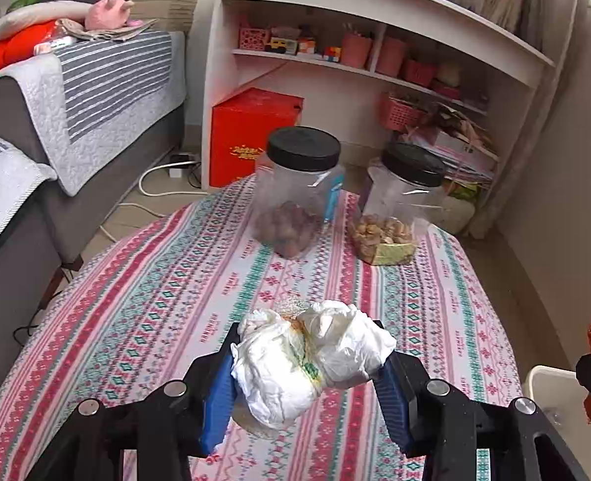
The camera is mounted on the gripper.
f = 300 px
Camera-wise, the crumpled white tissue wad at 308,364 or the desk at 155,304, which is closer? crumpled white tissue wad
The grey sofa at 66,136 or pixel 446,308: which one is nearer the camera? pixel 446,308
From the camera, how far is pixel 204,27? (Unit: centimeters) 92.2
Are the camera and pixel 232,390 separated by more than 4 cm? yes
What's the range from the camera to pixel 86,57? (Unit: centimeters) 45.6
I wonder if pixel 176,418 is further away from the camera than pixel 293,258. no
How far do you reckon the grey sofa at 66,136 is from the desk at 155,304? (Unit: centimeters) 47.0
